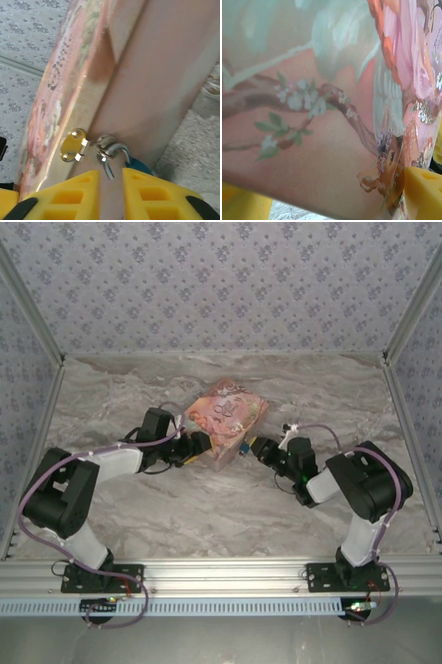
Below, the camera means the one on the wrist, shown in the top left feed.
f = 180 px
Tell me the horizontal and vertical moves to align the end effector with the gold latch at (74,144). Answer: About 2.1 cm left and 1.0 cm up.
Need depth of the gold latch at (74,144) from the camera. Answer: 10.4 cm.
